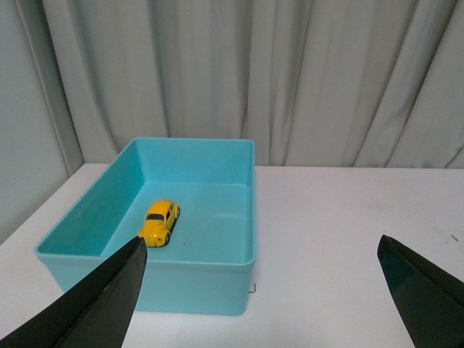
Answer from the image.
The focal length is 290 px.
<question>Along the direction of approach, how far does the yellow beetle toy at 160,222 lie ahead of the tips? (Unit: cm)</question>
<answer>I'd say 26.5 cm.</answer>
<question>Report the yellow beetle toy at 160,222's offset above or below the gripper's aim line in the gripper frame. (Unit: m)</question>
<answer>Move the gripper 0.206 m down.</answer>
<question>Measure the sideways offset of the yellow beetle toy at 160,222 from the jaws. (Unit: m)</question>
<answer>Should be 0.115 m to the left.</answer>
